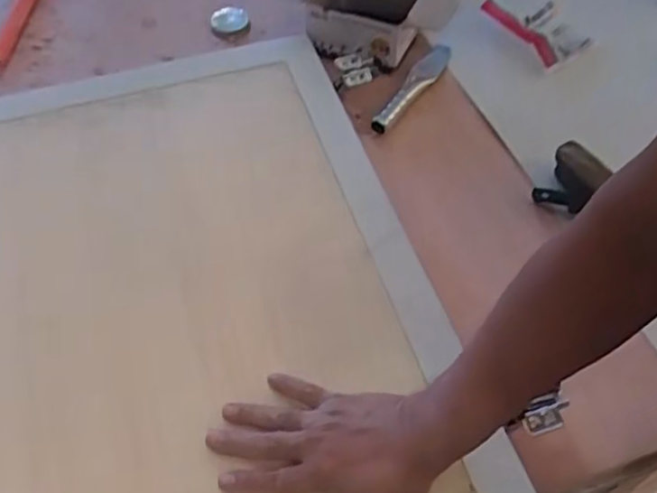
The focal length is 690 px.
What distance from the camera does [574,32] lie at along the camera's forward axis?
0.921 m

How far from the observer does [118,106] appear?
81.4 centimetres

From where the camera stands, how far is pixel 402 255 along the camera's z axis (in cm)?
70.6

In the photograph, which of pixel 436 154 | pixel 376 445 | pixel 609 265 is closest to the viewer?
pixel 609 265

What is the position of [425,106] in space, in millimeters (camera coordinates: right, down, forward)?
(123, -177, 873)

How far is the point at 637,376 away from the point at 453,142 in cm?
36.0

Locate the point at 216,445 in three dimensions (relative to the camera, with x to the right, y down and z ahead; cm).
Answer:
(-9.2, 16.3, 56.2)

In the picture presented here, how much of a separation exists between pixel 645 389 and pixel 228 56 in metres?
0.624

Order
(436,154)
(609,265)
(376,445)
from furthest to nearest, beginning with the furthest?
(436,154) → (376,445) → (609,265)

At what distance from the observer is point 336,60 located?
2.842ft

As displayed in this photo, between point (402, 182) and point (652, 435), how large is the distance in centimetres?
37.0

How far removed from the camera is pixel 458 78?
90.6 centimetres

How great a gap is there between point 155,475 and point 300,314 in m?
0.199

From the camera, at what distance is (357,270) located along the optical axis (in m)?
0.685

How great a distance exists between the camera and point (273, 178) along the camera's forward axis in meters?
0.701

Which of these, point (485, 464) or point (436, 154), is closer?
point (485, 464)

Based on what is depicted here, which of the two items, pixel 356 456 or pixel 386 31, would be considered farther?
pixel 386 31

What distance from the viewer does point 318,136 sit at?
828 millimetres

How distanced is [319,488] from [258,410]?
0.086 metres

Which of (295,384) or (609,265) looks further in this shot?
(295,384)

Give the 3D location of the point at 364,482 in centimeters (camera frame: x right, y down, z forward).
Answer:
(2.7, 17.7, 51.6)

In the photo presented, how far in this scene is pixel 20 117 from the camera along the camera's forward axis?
807 millimetres

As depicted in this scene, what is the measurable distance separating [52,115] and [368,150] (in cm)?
37.4
